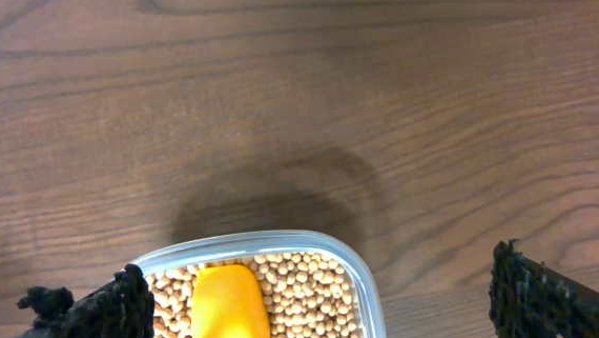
- If I'm looking through this camera, how far away is point column 23, row 33?
A) 26.9 cm B) 17.4 cm
- A
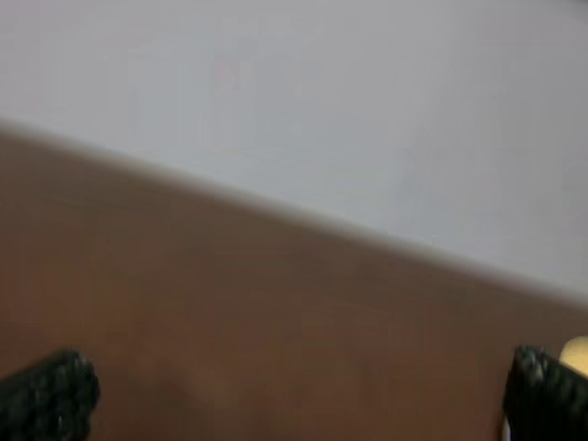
- If I'm looking through this camera, how far away is point column 150, row 305?
A) 162.2 cm B) 39.9 cm C) 327.1 cm D) 80.4 cm
- B
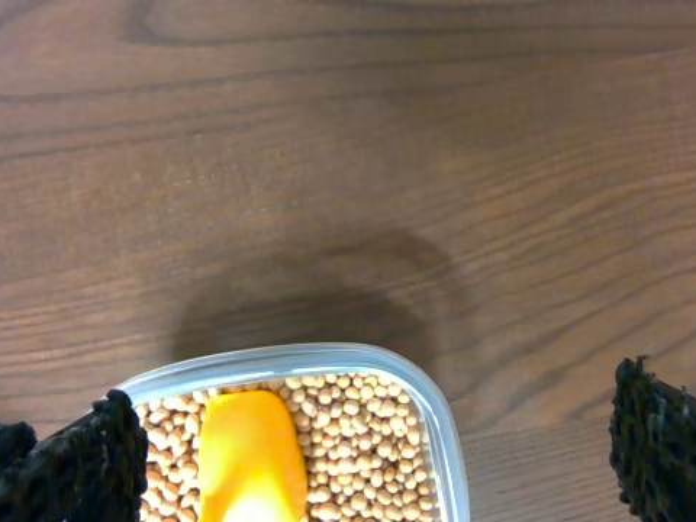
- If I'm looking through this camera, how far away is point column 615, row 338?
A) 25.0 cm B) 6.5 cm C) 12.7 cm D) 49.2 cm
- A
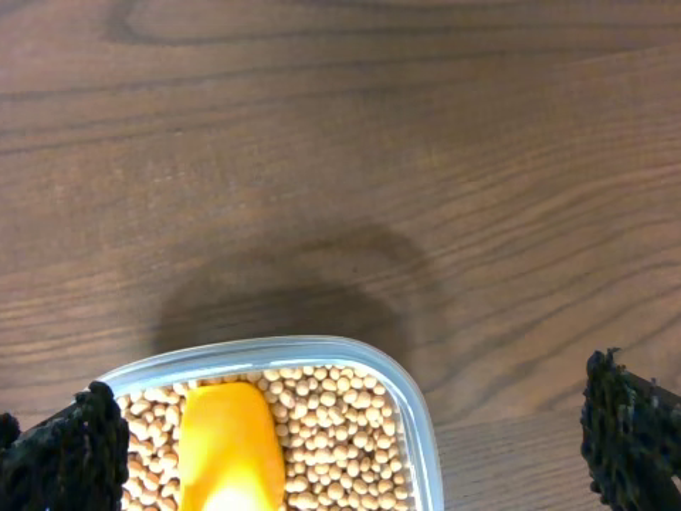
- If I'm looking through this camera, how far away is point column 34, row 26?
A) 13.2 cm B) 26.0 cm
- B
